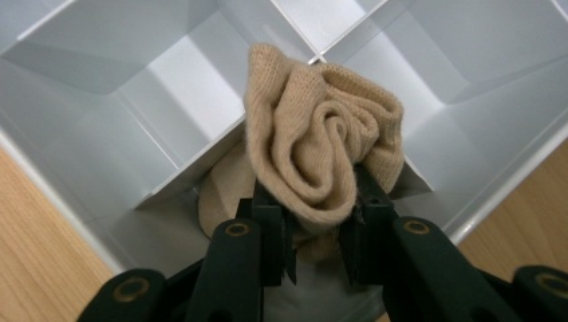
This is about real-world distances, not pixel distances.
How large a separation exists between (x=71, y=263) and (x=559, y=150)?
0.263 meters

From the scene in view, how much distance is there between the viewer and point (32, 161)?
67 mm

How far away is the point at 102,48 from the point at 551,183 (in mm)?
231

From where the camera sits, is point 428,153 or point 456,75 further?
point 456,75

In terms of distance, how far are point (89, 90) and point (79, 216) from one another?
85mm

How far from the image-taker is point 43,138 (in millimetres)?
76

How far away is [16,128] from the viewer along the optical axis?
7.1 cm

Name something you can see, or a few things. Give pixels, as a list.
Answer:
- rolled beige sock (315, 153)

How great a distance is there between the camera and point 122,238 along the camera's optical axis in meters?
0.075

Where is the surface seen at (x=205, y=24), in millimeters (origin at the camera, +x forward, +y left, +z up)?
(147, 39, 69)

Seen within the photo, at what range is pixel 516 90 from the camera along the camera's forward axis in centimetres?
11.9

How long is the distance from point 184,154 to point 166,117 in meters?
0.021

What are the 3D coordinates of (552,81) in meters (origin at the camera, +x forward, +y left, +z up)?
(0.105, -0.097, 0.029)

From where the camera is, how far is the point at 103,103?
136mm

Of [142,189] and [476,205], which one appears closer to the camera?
[476,205]

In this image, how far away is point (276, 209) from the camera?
0.071 meters

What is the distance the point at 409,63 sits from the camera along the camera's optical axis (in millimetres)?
155

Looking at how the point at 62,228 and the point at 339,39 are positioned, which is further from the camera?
the point at 62,228
